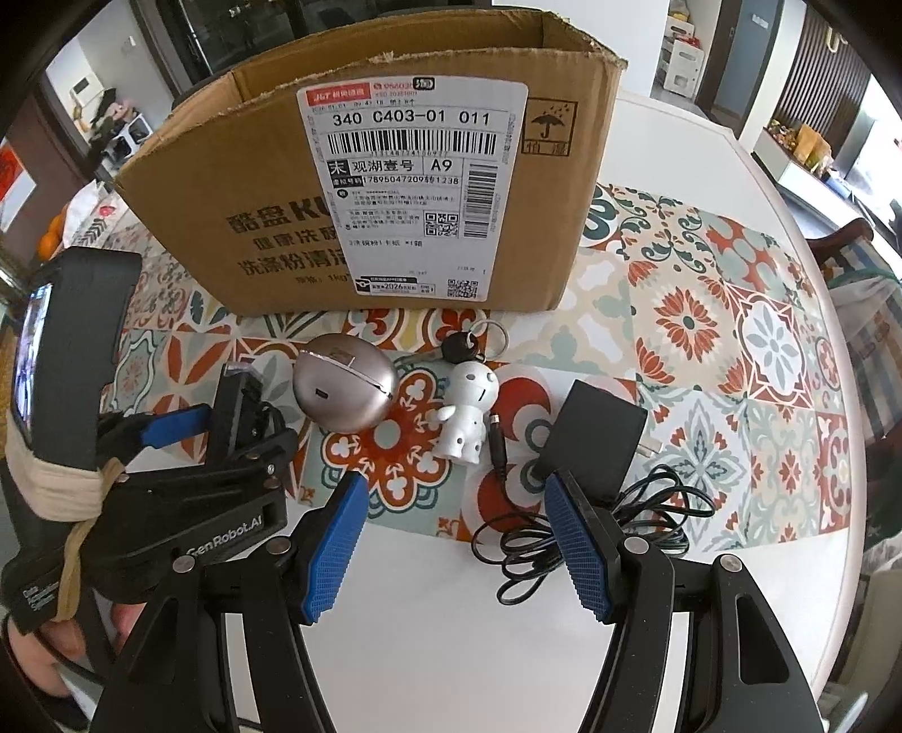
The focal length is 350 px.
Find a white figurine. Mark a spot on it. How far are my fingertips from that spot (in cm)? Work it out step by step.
Where the fingertips would meet: at (459, 484), depth ~ 12.9 cm
White figurine: at (471, 393), depth ~ 16.7 cm
Forward = object depth - fingertip depth = 16.7 - 12.9 = 3.8 cm
Right of the fingertips ~ 0.6 cm
Down from the fingertips ~ -3.4 cm
Distance = sqrt(forward**2 + right**2 + down**2) = sqrt(3.8**2 + 0.6**2 + (-3.4)**2) = 5.1 cm
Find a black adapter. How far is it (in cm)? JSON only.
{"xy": [596, 431], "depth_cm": 15.2}
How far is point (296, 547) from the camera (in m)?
0.075
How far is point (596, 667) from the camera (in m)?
0.133
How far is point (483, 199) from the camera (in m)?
0.124
